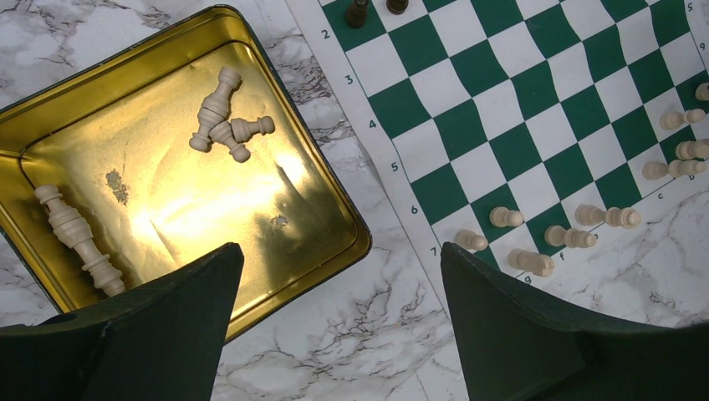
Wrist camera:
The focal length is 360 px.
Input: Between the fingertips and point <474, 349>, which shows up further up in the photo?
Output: the fingertips
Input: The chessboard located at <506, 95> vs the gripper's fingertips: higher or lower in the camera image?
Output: higher
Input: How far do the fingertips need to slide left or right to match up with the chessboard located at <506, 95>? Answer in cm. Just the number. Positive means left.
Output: -12.8
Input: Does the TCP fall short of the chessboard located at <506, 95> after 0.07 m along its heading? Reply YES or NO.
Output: YES
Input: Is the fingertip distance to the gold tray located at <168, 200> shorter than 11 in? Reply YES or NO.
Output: YES
